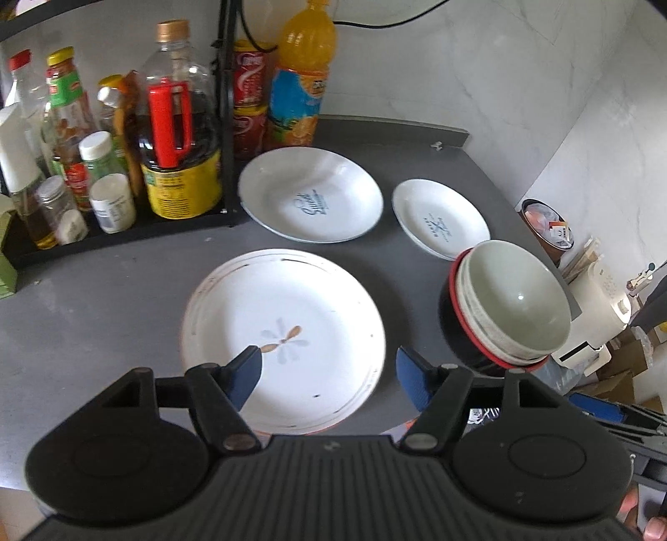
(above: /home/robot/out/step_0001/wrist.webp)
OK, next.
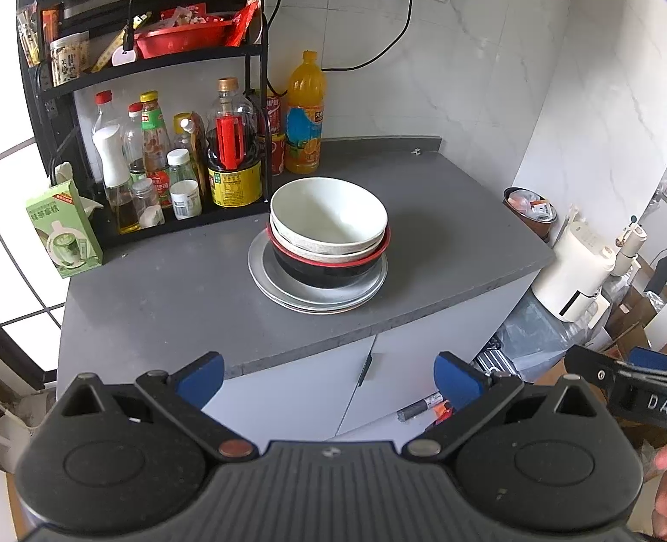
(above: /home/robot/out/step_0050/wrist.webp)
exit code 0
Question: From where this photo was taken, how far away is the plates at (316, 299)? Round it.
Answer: 16 inches

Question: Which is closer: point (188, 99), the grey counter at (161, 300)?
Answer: the grey counter at (161, 300)

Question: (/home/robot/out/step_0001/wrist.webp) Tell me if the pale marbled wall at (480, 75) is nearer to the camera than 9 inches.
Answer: no

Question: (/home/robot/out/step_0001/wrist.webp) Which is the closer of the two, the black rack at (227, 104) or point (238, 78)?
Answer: the black rack at (227, 104)

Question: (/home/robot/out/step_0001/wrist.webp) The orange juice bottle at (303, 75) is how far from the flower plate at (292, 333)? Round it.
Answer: 13 inches

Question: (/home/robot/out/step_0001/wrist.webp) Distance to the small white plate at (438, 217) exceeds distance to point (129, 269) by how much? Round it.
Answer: 6 inches

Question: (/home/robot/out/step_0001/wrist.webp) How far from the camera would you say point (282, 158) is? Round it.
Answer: 18 inches

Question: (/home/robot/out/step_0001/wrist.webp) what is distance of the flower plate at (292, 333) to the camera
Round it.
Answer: 13 inches

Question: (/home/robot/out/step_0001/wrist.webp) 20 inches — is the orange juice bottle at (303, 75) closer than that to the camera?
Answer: yes

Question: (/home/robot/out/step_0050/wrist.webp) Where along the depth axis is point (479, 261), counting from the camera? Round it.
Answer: 22 inches

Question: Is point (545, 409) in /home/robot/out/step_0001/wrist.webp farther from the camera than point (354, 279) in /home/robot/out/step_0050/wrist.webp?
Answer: no

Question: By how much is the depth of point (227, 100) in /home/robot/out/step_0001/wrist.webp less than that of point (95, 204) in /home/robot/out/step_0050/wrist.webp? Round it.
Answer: 9 inches

